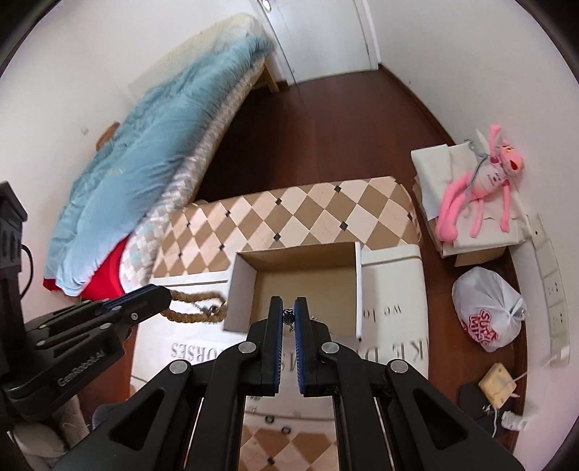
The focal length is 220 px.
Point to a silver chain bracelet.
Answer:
[288,316]

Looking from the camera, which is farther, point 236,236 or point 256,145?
point 256,145

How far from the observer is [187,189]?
0.659 metres

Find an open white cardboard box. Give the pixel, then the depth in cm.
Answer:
[241, 286], 33.1 cm

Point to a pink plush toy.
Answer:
(478, 187)

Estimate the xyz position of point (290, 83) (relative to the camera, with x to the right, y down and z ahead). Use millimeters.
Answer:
(33, -1653, 1823)

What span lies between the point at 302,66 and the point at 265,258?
86.63 inches

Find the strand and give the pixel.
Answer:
(195, 307)

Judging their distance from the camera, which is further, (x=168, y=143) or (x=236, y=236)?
(x=168, y=143)

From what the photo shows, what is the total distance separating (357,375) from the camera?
0.061 meters

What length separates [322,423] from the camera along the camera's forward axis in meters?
0.232

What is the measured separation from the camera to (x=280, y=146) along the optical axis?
50.95 inches

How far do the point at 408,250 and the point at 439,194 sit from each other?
43.8 centimetres

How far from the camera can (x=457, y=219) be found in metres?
0.522

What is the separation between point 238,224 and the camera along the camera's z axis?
0.454 metres

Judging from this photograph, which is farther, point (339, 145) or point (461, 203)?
point (339, 145)

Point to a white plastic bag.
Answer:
[487,312]

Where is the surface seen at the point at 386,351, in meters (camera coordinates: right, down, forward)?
(0.133, 0.142, 0.255)

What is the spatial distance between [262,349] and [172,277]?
0.448m

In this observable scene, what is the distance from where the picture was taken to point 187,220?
1.715 feet

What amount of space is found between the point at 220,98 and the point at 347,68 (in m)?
1.568

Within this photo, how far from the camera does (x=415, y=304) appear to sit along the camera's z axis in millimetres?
270

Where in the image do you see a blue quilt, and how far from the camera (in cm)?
[144,152], 53.9 cm
